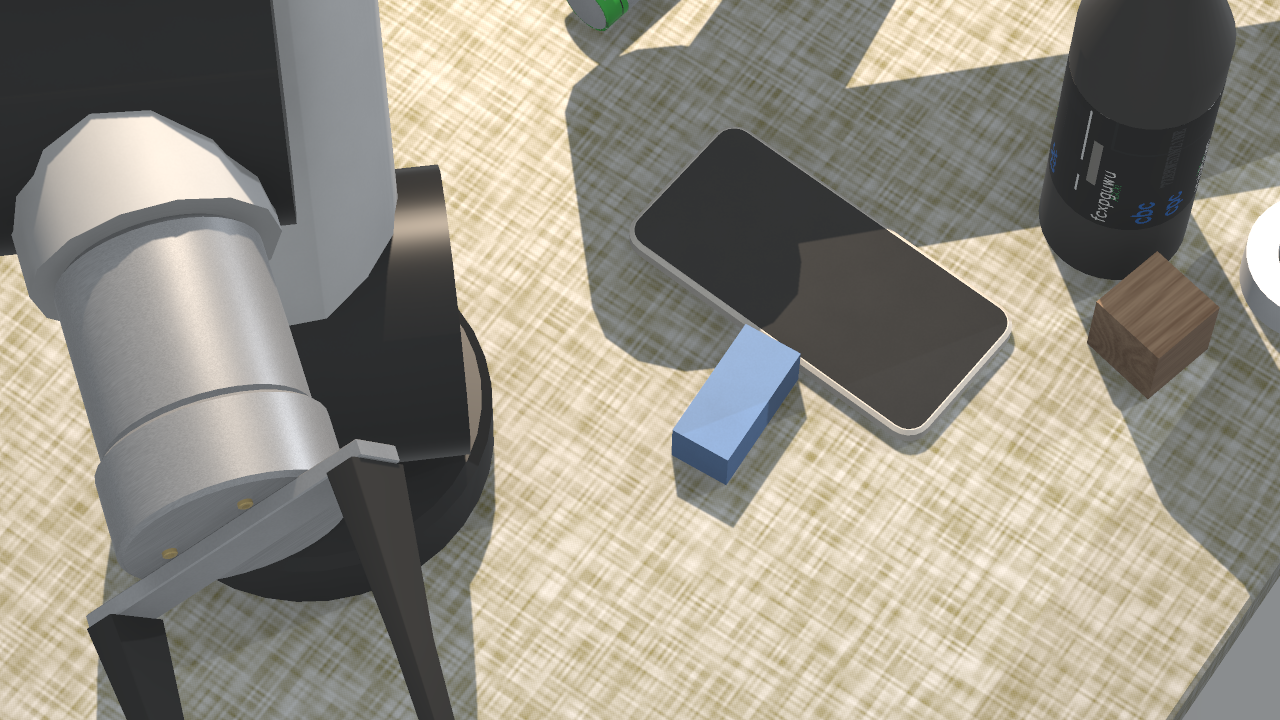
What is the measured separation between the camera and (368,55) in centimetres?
135.5

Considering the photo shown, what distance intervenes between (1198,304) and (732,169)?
7.75 inches

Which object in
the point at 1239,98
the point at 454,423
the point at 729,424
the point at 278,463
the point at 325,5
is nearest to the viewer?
the point at 278,463

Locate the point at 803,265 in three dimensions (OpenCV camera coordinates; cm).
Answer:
(6.5, -3.8, 156.5)

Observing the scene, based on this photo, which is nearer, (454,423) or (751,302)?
(454,423)

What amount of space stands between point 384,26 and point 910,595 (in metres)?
0.333

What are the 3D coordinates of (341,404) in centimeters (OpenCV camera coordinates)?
(-10.7, 1.6, 140.8)

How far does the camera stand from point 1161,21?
142.8cm

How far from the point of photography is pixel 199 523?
3.959ft

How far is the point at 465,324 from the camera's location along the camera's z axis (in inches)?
59.95

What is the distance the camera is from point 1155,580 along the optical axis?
1510mm

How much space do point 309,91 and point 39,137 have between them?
0.428ft

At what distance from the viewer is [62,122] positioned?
4.048 feet

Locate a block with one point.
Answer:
(1152, 325)

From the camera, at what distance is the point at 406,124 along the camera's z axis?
5.261ft

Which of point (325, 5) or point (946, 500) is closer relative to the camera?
point (325, 5)

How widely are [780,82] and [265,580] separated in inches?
12.21

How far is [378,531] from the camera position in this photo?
3.859 ft
